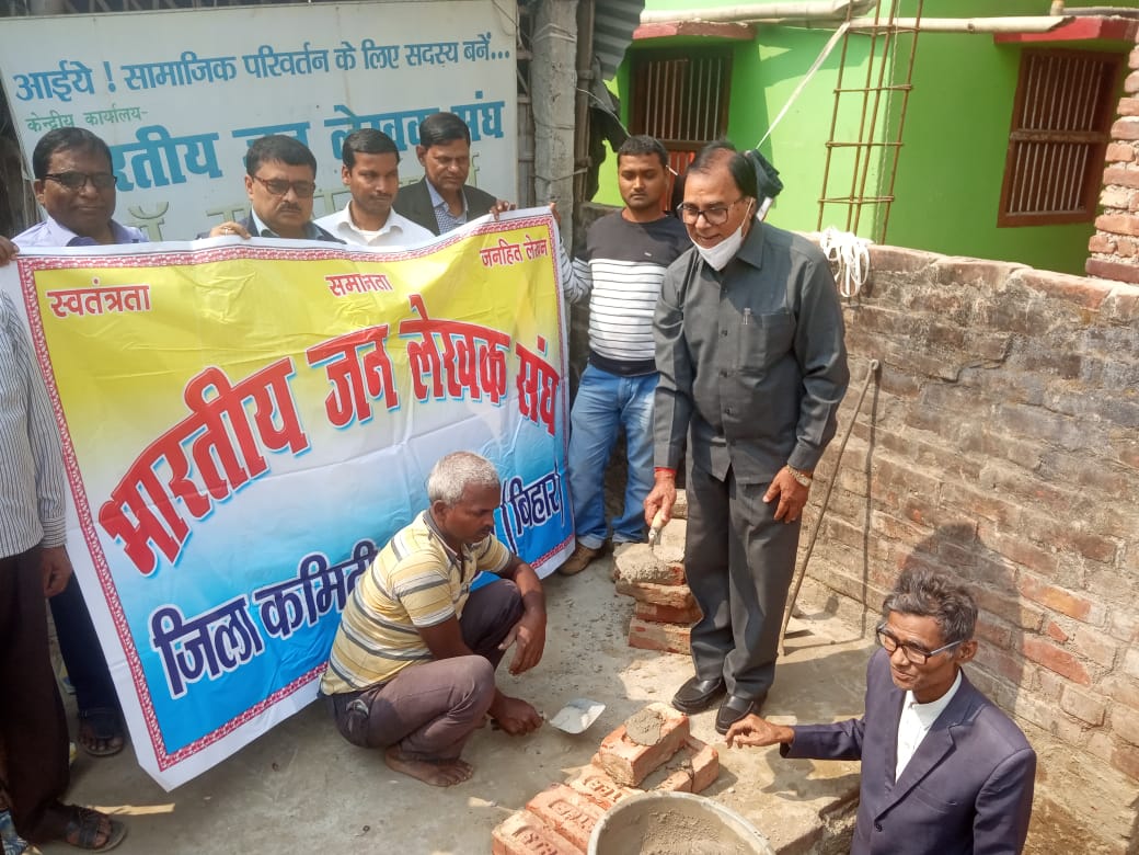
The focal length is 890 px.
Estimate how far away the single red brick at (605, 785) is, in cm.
307.4
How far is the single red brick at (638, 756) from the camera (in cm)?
313.3
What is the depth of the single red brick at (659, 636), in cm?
409.8
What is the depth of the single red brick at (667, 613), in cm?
408.6
